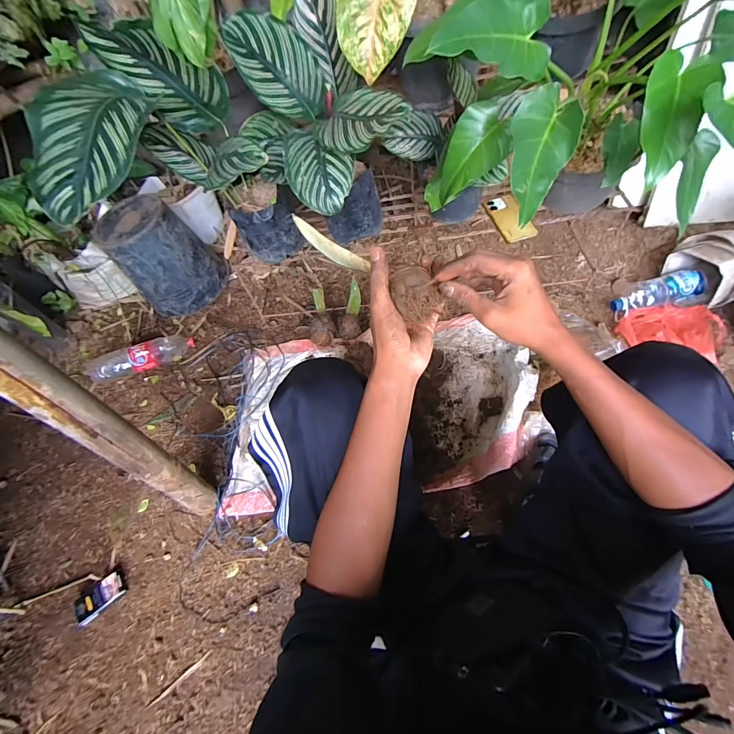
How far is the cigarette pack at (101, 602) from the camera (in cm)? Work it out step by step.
Endpoints: (75, 617), (123, 577)
Physical size ≈ 13.4 cm
Size in the image = √((123 - 75)² + (617 - 577)²) = 62 px
Focal length ≈ 360 px
Distance = focal length · physical size / size in the image = 360 · 13.4 / 62 = 77.8 cm
